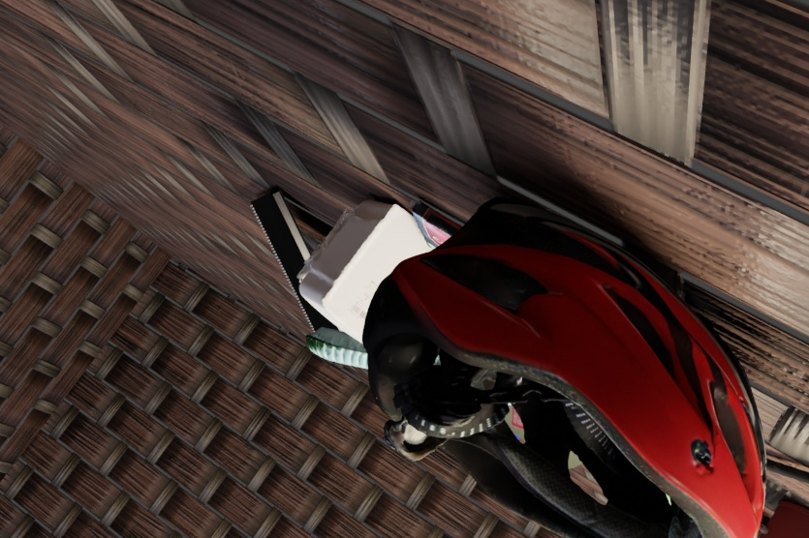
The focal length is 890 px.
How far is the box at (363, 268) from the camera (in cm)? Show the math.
Opposite edges: (403, 208), (322, 316)
Real span ~ 11.8 cm
Span in the image = sqrt((403 - 322)**2 + (316 - 208)**2) = 135 px
Depth = focal length * real span / span in the image = 890 * 11.8 / 135 = 77.8 cm
